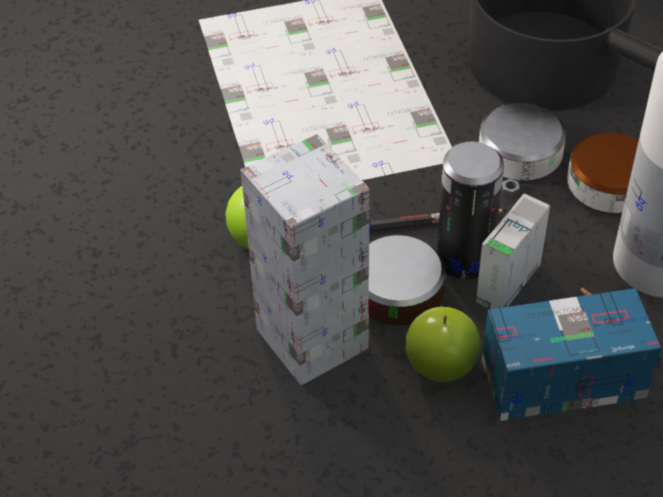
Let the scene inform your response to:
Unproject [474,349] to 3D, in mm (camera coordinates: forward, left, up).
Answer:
(1066, -121, -86)

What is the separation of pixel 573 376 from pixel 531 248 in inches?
5.68

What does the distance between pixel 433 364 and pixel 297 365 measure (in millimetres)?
116

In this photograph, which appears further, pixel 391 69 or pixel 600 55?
pixel 391 69

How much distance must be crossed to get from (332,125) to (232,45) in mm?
174

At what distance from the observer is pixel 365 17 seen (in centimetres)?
143.1

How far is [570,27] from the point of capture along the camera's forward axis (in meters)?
1.407

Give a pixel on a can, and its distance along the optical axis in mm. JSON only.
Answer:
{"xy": [404, 279], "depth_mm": 1128}

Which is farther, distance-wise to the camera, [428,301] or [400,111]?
[400,111]

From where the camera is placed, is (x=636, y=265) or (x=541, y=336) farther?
(x=636, y=265)

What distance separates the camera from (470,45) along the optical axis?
4.433 feet

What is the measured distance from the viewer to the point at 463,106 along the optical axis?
133.0cm

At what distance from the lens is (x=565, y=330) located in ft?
3.410

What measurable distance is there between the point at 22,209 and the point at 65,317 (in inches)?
5.93

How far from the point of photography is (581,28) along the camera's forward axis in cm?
140.5

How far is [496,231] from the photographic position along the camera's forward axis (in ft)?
3.611

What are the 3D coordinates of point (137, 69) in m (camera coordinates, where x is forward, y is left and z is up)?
(1.379, 0.213, 0.196)

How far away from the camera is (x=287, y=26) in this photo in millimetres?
1424
